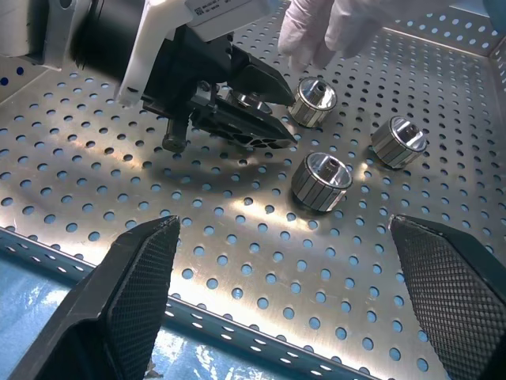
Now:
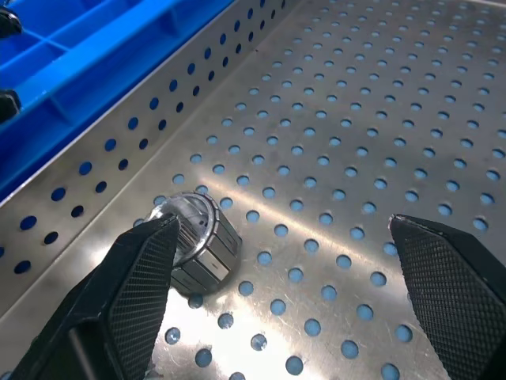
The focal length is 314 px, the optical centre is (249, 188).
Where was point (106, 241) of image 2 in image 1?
[43, 119]
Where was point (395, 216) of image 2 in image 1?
on the gripper
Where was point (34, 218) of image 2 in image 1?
out of view
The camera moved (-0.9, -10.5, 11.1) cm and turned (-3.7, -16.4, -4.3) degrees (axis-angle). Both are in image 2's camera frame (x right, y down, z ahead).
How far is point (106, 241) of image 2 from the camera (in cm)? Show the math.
Match in image 1: (43, 119)
Lens distortion: small
With the camera's turn undone = (43, 119) rotated by (3.7, 16.4, 4.3) degrees = (157, 97)
Shift in y = 97 - 241 = -144 px
Pixels from centre = 97 - 188 = -91 px
Depth = (focal length · move down - pixels from centre · move ahead) / shift = (314 · (-10.5) - (-91) · 11.1) / (-144) = (-3297 - (-1010.1)) / (-144) = -2286.9 / (-144) = 15.9 cm
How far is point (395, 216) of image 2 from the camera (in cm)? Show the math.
Match in image 1: it moves with the camera, so can't triangulate
Depth ≈ 10.0 cm
